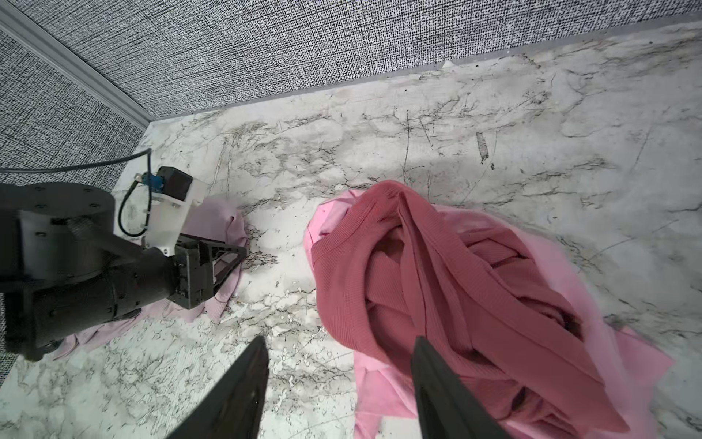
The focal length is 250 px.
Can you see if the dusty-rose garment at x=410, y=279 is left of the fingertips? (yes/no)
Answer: No.
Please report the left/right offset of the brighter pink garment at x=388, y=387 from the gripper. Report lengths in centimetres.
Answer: 4.6 cm to the right or so.
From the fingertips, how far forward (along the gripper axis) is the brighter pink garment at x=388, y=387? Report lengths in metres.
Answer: 0.071 m along the approach axis.
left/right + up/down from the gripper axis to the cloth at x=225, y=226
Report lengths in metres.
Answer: To line the gripper up with the cloth at x=225, y=226 in its own frame, it should move 0.185 m to the left and 0.114 m down.
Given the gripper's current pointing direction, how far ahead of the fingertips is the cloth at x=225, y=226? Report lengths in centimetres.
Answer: Roughly 28.8 cm ahead of the tips.
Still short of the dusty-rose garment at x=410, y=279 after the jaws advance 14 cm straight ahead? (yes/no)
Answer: No.
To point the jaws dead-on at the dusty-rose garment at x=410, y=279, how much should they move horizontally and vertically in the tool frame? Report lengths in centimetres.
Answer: It's 5.2 cm to the right and 3.5 cm down in the gripper's frame.
